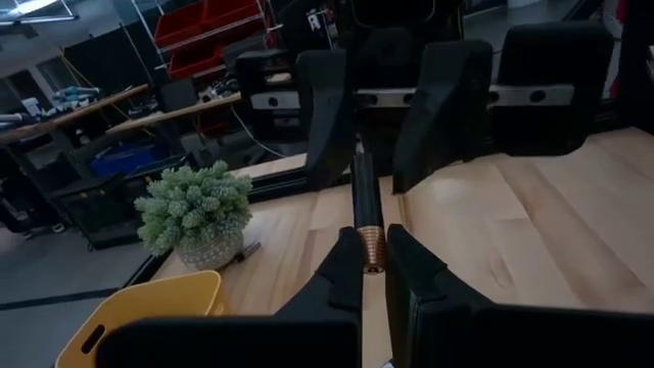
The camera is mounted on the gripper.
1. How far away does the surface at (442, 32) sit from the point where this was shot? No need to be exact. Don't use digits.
eighteen centimetres
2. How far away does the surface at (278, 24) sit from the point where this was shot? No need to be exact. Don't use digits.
three hundred eight centimetres
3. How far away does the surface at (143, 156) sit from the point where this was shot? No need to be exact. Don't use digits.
two hundred eighty-seven centimetres
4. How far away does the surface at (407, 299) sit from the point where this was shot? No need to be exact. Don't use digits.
seven centimetres
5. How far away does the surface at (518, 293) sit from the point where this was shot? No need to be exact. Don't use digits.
thirty centimetres
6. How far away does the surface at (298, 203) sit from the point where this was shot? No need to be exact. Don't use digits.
fifty-six centimetres
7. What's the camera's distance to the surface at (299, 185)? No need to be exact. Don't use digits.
fifty-nine centimetres
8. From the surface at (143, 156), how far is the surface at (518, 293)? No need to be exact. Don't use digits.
three hundred fifteen centimetres
